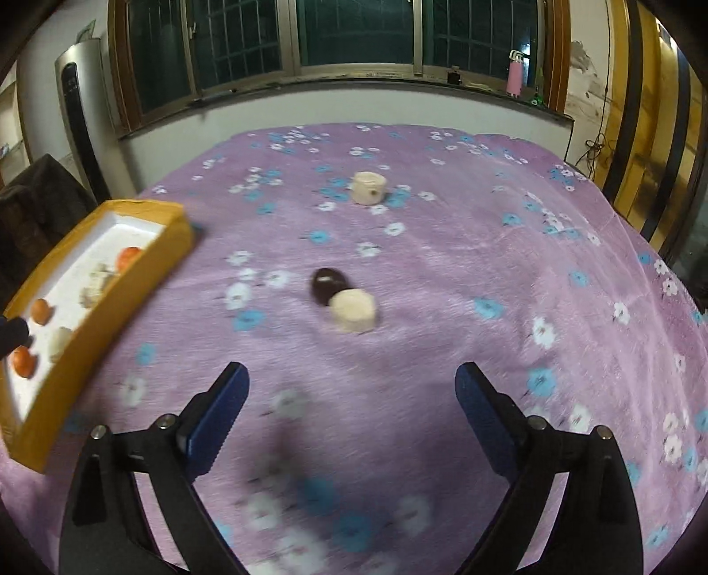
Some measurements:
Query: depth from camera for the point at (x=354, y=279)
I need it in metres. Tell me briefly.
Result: About 0.196 m from the camera.
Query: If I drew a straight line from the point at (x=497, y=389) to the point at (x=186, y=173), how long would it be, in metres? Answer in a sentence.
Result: My estimate is 0.561 m.
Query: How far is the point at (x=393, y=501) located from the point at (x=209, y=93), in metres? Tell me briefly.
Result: About 1.781 m, straight-line.
